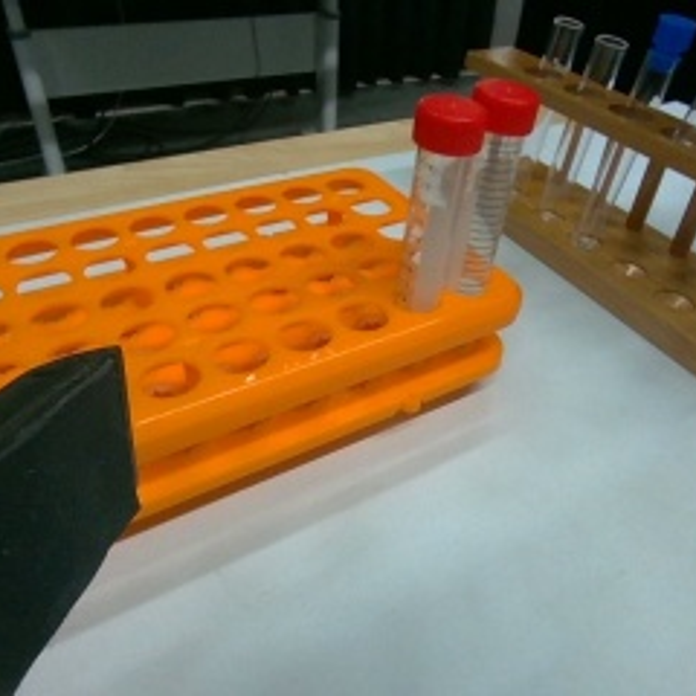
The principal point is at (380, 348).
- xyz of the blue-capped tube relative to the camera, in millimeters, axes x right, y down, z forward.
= (124, -131, 270)
